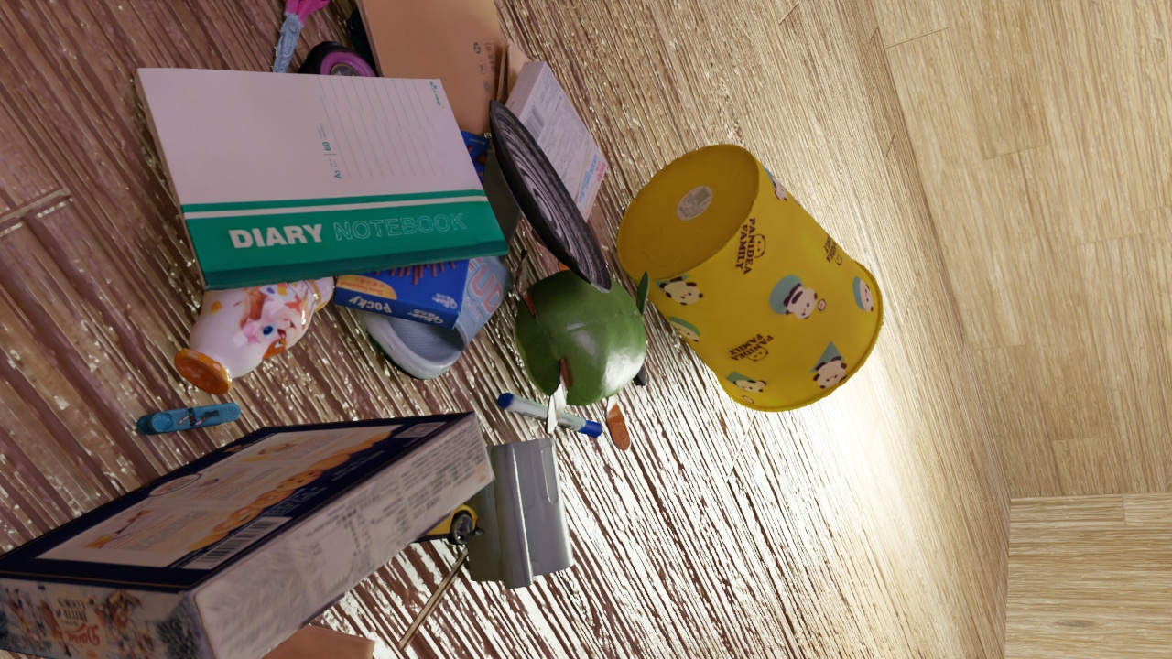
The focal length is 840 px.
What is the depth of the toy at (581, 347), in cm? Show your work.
Edges: (616, 281), (616, 447)
Physical size ≈ 15.2 cm
Size in pixels = 447 - 281 = 166 px
Distance = focal length * physical size / size in pixels = 840 * 15.2 / 166 = 76.9 cm
